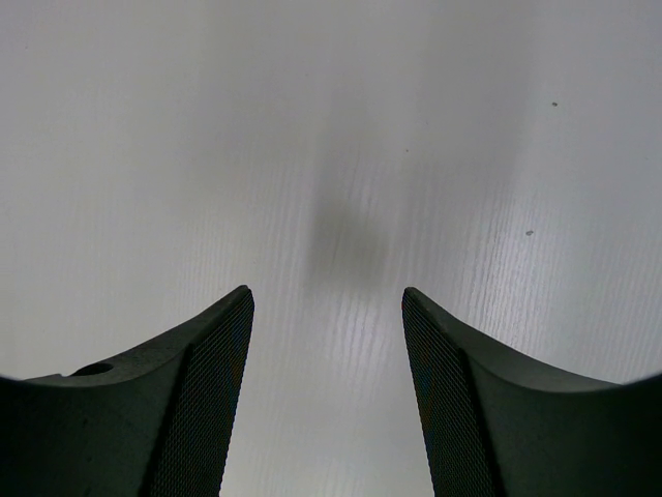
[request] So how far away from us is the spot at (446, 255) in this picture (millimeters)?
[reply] 238 millimeters
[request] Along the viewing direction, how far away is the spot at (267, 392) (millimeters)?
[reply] 268 millimeters
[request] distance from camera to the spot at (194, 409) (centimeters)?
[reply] 8.8 centimeters
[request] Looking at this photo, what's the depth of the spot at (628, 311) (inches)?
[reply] 8.9 inches
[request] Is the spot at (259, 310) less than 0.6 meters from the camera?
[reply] yep
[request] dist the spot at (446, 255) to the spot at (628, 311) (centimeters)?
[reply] 10.5 centimeters
